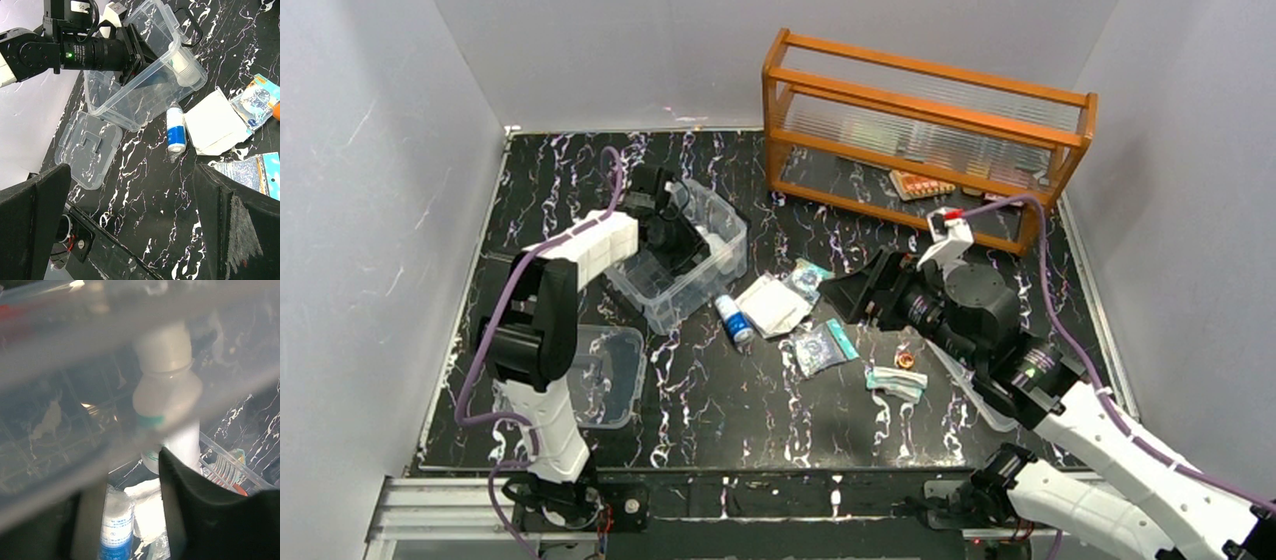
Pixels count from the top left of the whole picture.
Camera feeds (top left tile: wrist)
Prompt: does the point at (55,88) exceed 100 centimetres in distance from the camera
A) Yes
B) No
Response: B)

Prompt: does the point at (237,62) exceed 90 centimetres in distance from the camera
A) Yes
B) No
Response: B)

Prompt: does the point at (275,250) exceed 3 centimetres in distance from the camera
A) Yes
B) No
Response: A)

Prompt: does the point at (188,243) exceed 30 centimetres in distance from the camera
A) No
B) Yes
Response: B)

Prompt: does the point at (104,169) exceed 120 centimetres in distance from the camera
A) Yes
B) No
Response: B)

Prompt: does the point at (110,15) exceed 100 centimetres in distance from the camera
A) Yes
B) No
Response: B)

